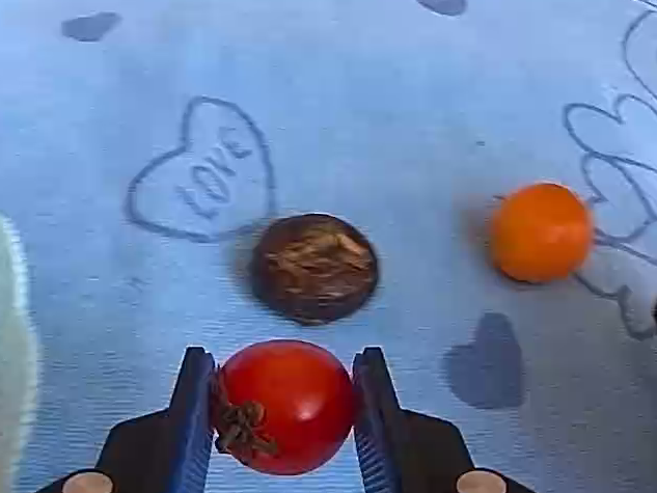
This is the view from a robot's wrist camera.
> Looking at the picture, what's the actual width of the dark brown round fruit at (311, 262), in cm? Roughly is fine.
Roughly 4 centimeters
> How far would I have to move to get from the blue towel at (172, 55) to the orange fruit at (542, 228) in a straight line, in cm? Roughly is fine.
Roughly 19 centimeters
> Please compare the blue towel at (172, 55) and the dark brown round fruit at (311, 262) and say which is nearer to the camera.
The dark brown round fruit
